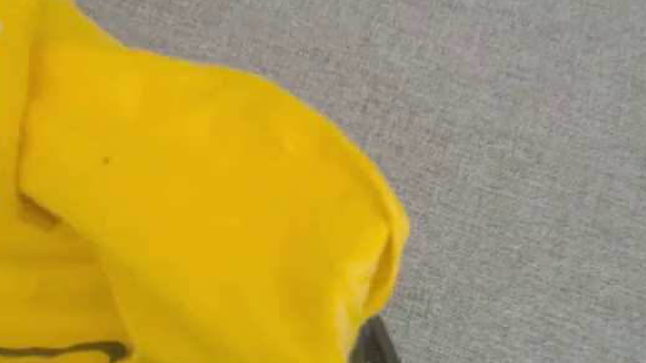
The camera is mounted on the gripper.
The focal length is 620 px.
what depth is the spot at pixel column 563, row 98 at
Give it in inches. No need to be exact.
About 7 in.

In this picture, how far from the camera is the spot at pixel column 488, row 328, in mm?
About 152 mm.

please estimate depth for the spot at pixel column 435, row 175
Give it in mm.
About 171 mm.

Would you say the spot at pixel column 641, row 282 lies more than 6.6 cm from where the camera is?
Yes.

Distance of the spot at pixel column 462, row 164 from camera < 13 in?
Yes.

